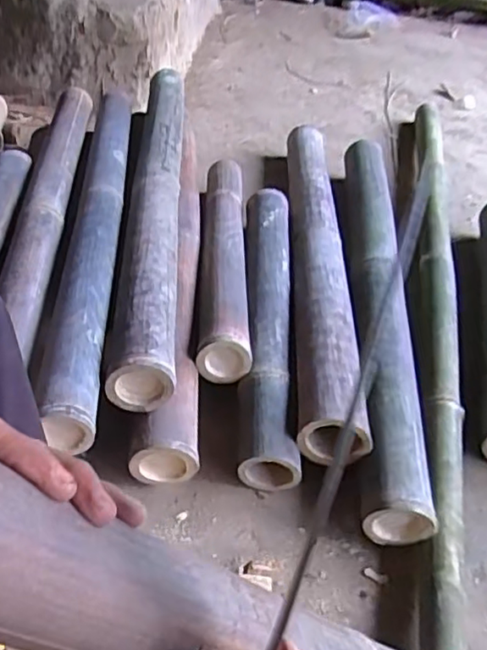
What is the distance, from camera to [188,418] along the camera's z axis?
0.71 meters

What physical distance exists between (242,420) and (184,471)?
0.10m

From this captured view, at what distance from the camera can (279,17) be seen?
1.88 meters

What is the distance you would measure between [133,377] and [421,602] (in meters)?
0.39

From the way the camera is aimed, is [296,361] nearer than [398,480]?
No

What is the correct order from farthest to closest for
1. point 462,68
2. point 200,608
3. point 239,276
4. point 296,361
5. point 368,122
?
point 462,68, point 368,122, point 239,276, point 296,361, point 200,608

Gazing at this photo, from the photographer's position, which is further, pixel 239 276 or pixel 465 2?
pixel 465 2

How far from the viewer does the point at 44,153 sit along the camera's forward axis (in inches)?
40.00

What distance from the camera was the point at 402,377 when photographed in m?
0.82

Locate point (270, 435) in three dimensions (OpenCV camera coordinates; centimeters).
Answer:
(2.7, 13.5, 72.5)

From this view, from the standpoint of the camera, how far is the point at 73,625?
0.20m

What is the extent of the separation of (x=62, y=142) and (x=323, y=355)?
60.2 cm

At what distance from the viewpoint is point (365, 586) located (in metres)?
0.68

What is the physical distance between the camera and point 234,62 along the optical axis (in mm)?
1693

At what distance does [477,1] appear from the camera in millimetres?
1926

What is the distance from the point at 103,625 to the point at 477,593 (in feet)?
1.98

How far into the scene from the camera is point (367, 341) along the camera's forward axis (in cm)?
86.9

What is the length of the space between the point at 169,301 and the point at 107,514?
56.3 centimetres

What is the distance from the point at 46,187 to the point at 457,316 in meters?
0.66

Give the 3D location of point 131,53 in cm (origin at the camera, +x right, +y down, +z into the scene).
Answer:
(-26.5, -60.0, 138.9)

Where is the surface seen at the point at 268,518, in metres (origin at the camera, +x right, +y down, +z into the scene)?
(0.025, 0.237, 0.723)

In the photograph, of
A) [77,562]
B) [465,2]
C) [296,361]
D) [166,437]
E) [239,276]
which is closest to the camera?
[77,562]

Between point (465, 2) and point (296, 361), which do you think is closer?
point (296, 361)
